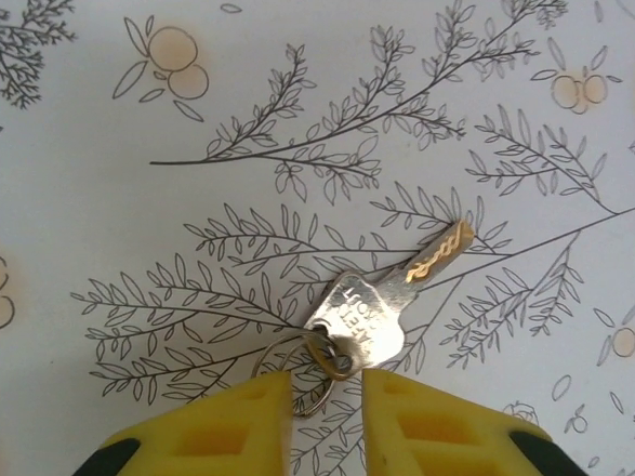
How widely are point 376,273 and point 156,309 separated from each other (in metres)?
0.053

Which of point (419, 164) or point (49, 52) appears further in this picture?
point (419, 164)

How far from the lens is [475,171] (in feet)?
0.368

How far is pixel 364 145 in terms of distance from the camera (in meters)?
0.104

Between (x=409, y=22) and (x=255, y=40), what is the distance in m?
0.040

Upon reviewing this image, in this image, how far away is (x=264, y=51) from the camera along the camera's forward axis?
9.7 centimetres

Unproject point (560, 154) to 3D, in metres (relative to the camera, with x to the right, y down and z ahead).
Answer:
(0.069, -0.024, 0.119)

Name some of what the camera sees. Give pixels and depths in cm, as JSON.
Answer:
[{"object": "key", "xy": [361, 315], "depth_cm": 10.6}]

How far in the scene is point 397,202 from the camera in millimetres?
107

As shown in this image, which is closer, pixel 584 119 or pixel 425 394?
pixel 425 394

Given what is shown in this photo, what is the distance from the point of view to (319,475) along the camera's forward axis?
0.347 ft

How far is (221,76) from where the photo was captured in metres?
0.095

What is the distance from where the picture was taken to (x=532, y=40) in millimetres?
115

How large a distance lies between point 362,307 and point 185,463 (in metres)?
0.057

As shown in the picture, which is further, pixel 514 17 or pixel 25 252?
pixel 514 17

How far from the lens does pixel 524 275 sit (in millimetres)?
118

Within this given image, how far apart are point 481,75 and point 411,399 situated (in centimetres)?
8.5

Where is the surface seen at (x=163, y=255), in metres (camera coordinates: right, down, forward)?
(-0.034, 0.004, 0.094)
